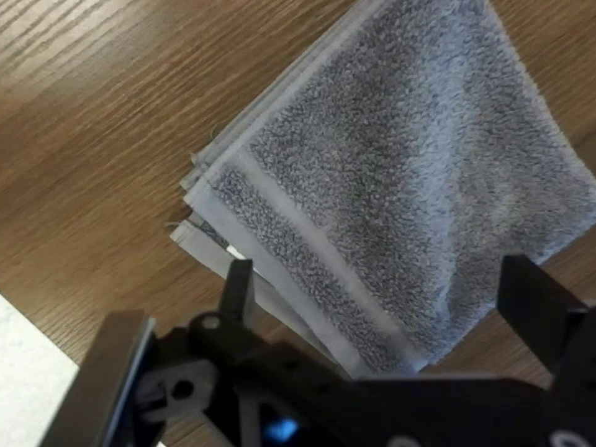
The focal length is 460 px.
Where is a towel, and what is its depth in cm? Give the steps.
Pixel: (393, 171)
Edges: (272, 289), (525, 70)
Span in pixels = √((525 - 272)² + (289 - 70)²) = 335 px
True span ≈ 16.5 cm
Depth = focal length × true span / span in pixels = 460 × 16.5 / 335 = 22.7 cm
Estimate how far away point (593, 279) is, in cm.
27.7
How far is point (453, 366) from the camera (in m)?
0.29
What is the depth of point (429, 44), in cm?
20.8
